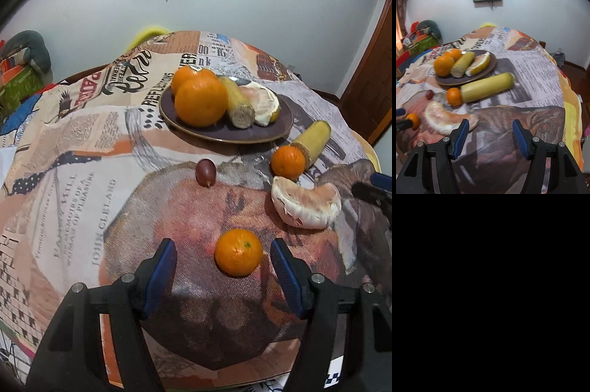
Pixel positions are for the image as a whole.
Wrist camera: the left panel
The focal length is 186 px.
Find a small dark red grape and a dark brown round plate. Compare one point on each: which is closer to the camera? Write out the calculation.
Small dark red grape: at (205, 172), depth ≈ 16.8 cm
Dark brown round plate: at (272, 133), depth ≈ 22.1 cm
Compare the depths: 16.8 < 22.1
Closer: small dark red grape
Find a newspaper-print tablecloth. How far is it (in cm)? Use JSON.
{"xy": [72, 181], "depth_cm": 13.5}
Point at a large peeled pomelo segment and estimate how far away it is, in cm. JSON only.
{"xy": [306, 205], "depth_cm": 14.4}
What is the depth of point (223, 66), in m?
0.405
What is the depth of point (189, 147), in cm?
19.7
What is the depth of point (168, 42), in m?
0.404
